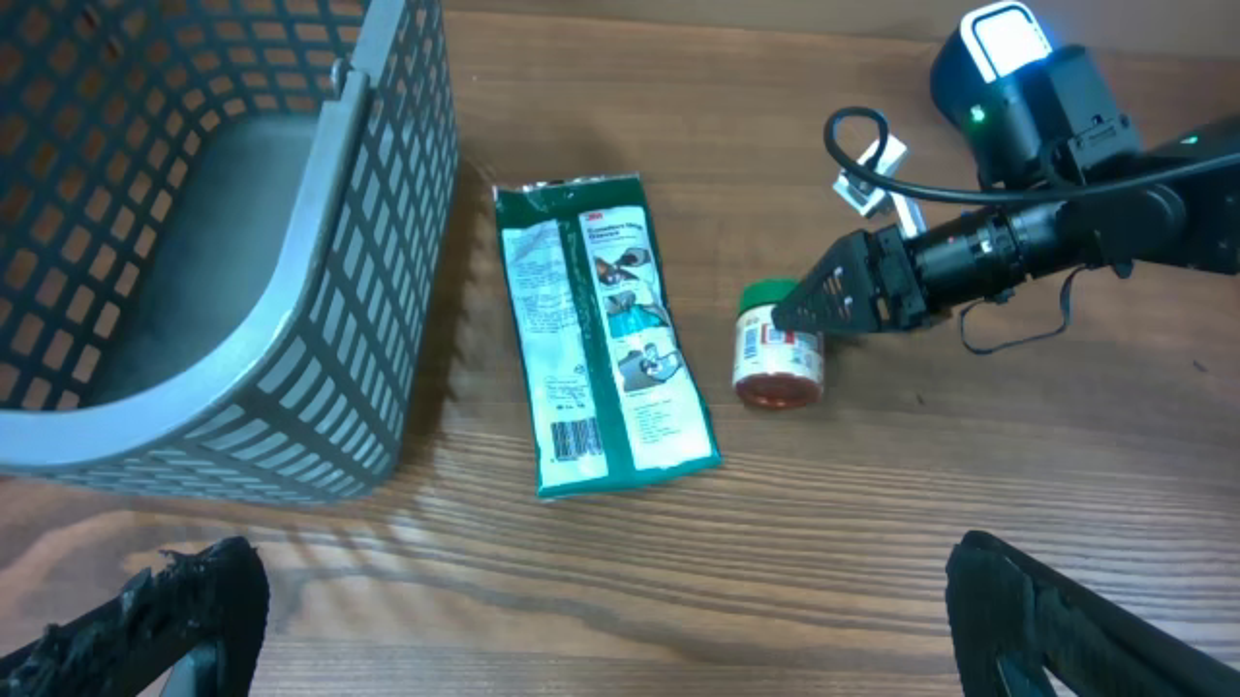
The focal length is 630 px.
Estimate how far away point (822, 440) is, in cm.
49.3
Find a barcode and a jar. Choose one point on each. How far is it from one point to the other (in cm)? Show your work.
Barcode: pixel (574, 434), depth ~ 47.2 cm
Jar: pixel (777, 368), depth ~ 44.4 cm
Offset across the image ~ 15.4 cm
Depth offset = 47.2 - 44.4 = 2.8 cm
Distance = sqrt(offset across the image**2 + depth offset**2) = sqrt(15.4**2 + 2.8**2) = 15.7 cm
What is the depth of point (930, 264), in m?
0.396
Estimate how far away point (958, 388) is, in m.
0.516
